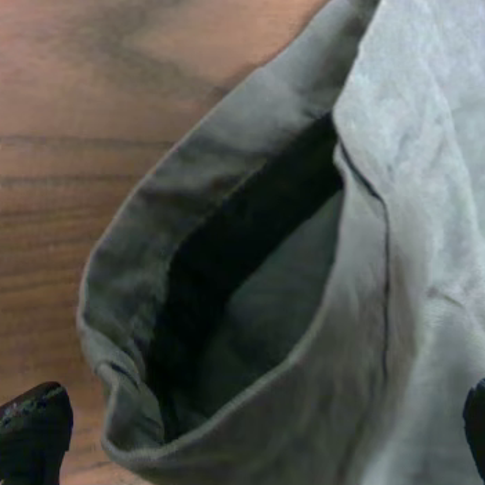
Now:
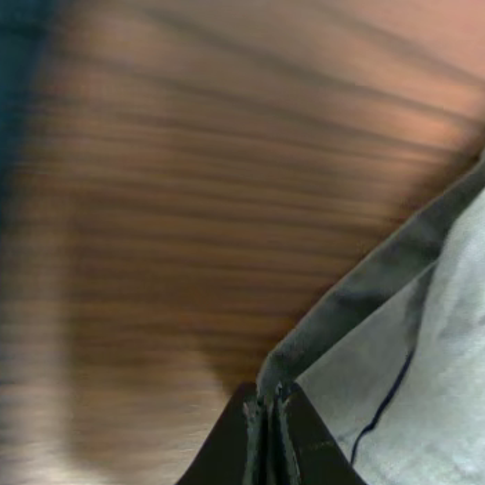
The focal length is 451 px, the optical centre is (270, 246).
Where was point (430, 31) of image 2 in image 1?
out of view
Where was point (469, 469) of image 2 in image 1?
out of view
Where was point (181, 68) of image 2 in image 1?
out of view
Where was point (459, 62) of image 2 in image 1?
out of view
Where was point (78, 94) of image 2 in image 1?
out of view
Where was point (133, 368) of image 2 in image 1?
out of view
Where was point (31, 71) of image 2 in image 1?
out of view
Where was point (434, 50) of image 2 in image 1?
out of view
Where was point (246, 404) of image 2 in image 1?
on the gripper
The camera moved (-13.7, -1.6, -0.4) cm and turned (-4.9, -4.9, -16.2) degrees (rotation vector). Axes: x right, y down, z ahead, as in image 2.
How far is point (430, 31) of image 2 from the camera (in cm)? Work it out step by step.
Match in image 1: out of view, so can't triangulate
Depth ≈ 14.4 cm
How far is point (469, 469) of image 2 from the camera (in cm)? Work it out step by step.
Match in image 1: out of view, so can't triangulate
Depth ≈ 13.7 cm
